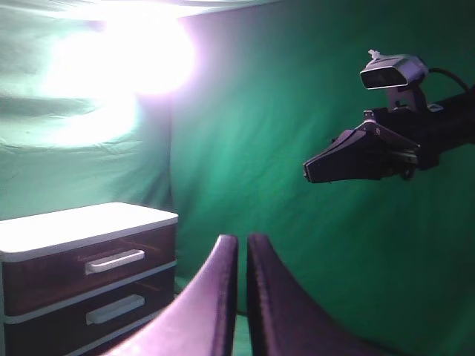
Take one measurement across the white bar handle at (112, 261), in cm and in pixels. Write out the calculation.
Real size ≈ 10.7 cm
Opposite edges: (86, 269), (144, 252)
Size in the image = √((144 − 86)² + (269 − 252)²) = 60 px
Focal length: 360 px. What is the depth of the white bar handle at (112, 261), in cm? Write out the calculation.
Depth = focal length × real size ÷ size in the image = 360 × 10.7 ÷ 60 = 64.2 cm
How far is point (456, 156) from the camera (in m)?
0.657
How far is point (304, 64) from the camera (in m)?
0.787
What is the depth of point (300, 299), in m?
0.080
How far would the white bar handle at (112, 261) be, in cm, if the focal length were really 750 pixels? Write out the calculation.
Depth = focal length × real size ÷ size in the image = 750 × 10.7 ÷ 60 = 133.7 cm
